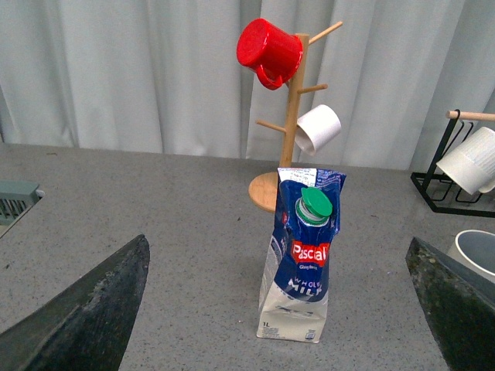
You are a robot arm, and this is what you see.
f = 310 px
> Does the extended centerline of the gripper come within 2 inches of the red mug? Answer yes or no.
Yes.
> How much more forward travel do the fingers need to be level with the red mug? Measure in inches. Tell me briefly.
It's 14.5 inches.
